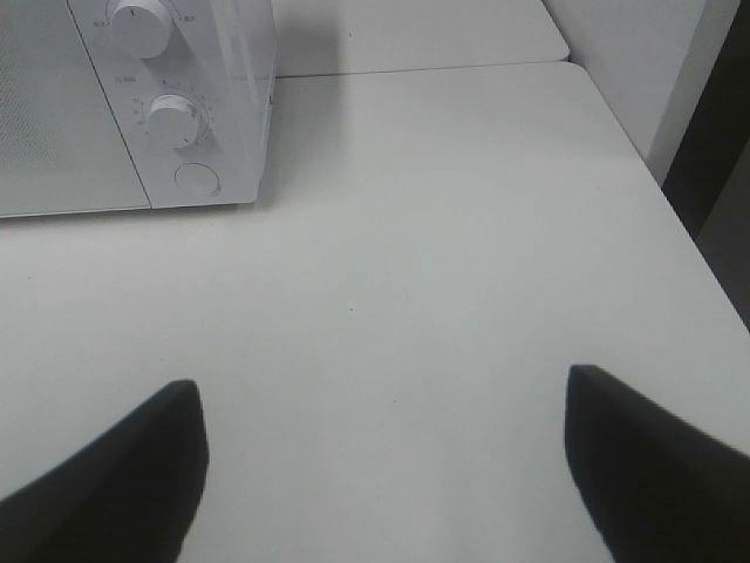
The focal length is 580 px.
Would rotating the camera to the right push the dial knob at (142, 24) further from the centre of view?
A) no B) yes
B) yes
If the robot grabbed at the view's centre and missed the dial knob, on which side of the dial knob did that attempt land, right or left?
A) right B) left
A) right
